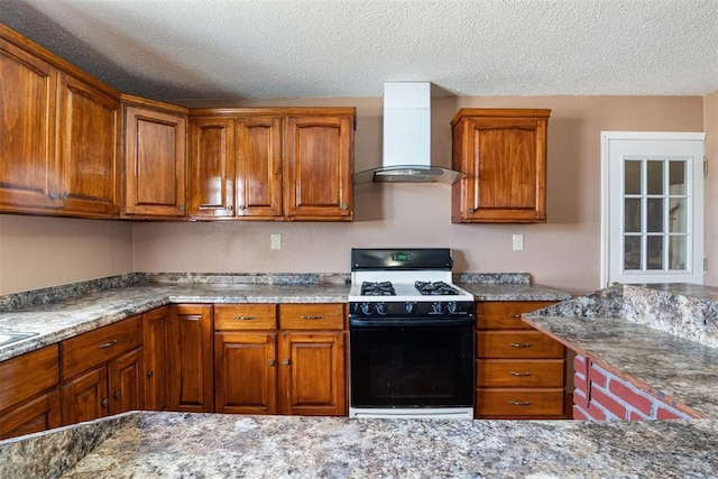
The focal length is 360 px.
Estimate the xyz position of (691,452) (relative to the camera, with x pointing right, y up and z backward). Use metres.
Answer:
(0.50, -0.32, -0.54)

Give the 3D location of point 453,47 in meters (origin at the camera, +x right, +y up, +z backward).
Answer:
(0.53, 1.07, -2.01)

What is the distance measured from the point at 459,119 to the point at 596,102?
3.73 feet

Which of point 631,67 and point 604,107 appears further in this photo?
point 604,107

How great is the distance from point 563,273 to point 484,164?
1.10 meters

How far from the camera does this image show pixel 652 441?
1.88 ft

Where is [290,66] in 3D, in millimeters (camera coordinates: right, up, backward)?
(-428, 1072, -2232)

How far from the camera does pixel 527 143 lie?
2.41 meters

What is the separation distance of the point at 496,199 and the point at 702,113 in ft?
5.96

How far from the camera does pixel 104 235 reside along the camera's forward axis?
2.51 metres

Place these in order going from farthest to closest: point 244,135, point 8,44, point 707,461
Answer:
point 244,135 → point 8,44 → point 707,461

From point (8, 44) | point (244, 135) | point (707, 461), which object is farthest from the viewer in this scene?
point (244, 135)

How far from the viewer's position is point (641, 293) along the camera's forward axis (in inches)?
52.9

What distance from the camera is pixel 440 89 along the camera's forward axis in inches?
102

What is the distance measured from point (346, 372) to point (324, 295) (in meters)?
0.48

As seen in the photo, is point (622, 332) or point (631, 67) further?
point (631, 67)

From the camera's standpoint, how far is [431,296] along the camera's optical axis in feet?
7.09

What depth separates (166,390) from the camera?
2168 millimetres

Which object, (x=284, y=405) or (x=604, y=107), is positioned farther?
(x=604, y=107)

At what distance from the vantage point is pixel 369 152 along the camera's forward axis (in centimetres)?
276

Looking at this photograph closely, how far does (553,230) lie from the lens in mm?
2758

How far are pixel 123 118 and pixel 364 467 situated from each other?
246 centimetres

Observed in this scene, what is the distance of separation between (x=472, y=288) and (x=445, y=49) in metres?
1.51
